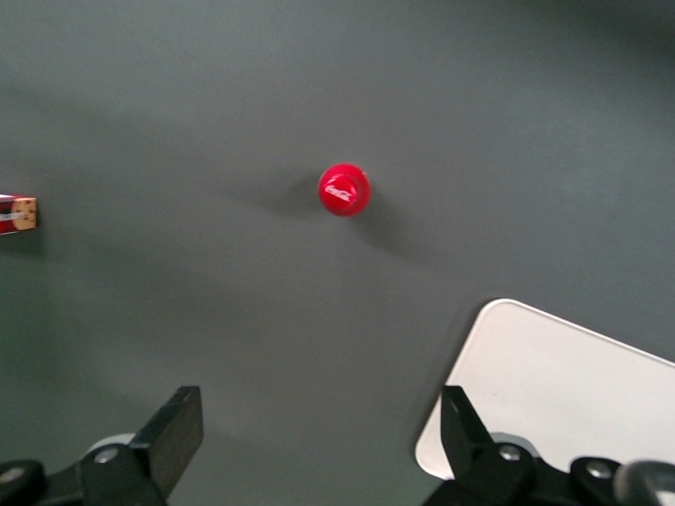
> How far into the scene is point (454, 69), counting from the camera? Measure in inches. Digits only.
19.2
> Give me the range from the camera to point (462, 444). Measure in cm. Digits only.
10.5
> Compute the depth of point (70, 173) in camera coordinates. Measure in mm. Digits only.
523
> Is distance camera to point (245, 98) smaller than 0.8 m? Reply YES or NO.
YES.
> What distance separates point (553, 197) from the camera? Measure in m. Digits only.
0.506
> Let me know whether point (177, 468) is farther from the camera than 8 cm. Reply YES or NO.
YES.
